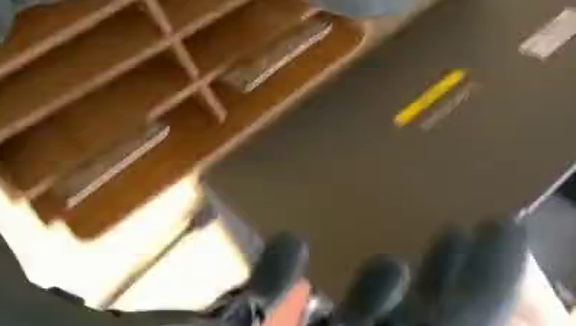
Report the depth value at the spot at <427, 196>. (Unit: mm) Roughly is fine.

425

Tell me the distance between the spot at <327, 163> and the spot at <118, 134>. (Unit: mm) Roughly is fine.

207

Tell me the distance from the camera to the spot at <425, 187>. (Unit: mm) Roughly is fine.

432

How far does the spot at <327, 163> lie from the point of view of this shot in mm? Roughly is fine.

495

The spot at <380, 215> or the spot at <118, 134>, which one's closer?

spot at <118, 134>

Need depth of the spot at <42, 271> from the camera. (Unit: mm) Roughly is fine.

512

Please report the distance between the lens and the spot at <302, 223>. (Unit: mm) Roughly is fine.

452

